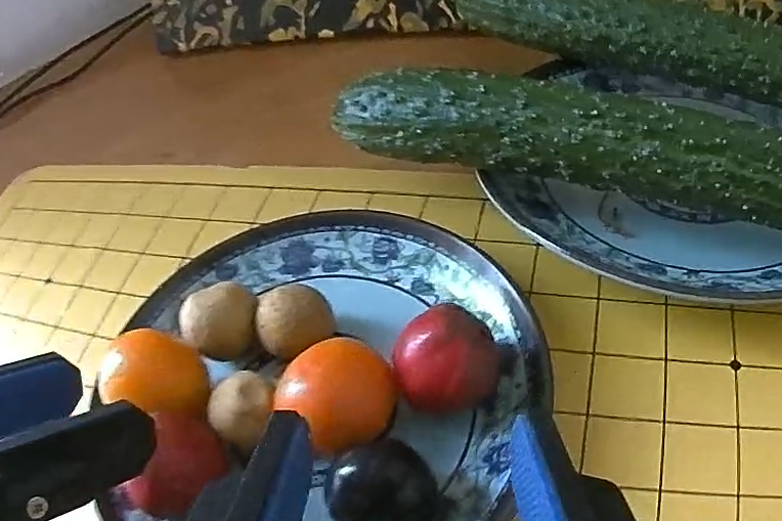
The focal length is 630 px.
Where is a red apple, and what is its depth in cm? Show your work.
Location: (444, 360)
Opposite edges: (422, 314), (469, 408)
Apparent span = sqrt((469 - 422)^2 + (408 - 314)^2) = 105 px
Actual span: about 2.9 cm
Distance from the camera = focal length * actual span / apparent span = 630 * 2.9 / 105 = 17.4 cm
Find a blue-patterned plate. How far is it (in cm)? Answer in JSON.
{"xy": [376, 267], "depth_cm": 22.6}
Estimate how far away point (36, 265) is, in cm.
26.8
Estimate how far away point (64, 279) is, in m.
0.257
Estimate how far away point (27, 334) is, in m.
0.238
